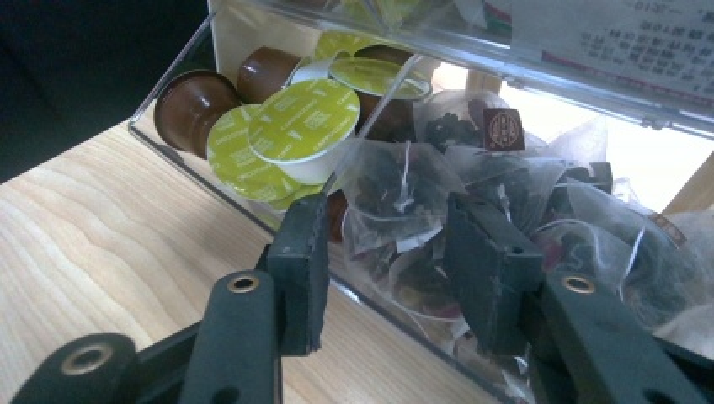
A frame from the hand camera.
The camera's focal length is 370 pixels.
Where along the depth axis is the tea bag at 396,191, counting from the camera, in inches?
About 5.6 in
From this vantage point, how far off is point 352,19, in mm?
About 148 mm
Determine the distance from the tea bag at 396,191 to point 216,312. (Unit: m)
About 0.092 m
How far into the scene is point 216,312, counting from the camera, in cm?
About 6.1 cm
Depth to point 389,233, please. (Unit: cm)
About 14.6 cm
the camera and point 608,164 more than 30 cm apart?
No
